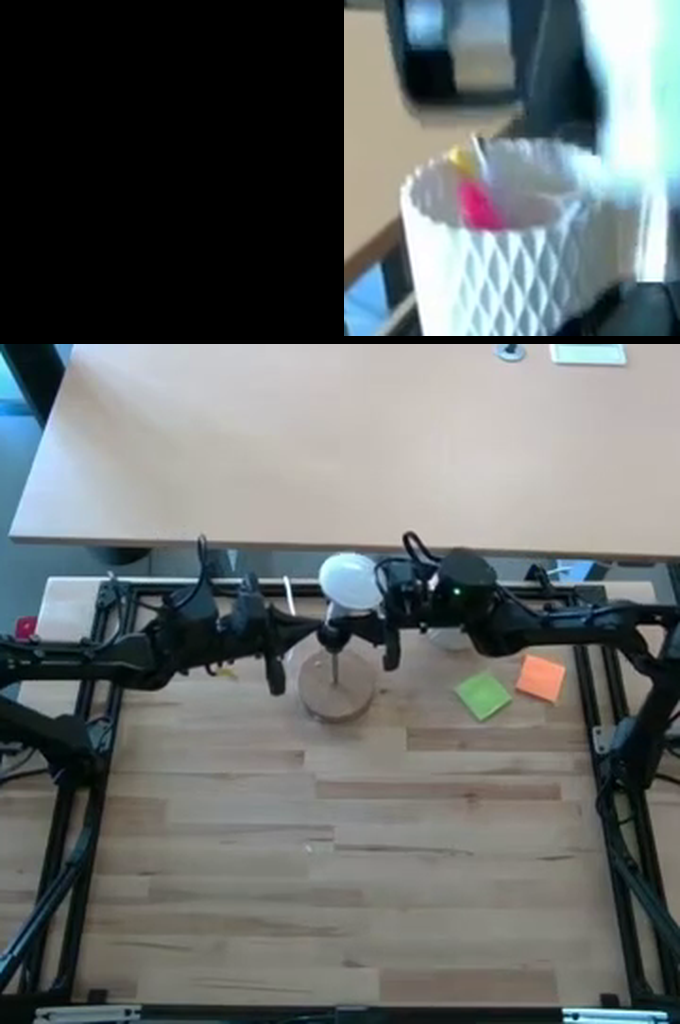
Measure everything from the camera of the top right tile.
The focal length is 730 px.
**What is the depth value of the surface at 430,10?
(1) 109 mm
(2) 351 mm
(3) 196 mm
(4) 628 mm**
(3)

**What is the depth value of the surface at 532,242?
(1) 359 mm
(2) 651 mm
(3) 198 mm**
(1)

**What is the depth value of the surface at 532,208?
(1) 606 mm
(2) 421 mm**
(2)

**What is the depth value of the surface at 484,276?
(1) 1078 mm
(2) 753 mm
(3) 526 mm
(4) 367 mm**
(4)

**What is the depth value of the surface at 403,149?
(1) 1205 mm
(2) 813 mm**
(2)

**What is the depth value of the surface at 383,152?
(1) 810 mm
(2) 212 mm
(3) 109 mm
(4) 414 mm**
(1)

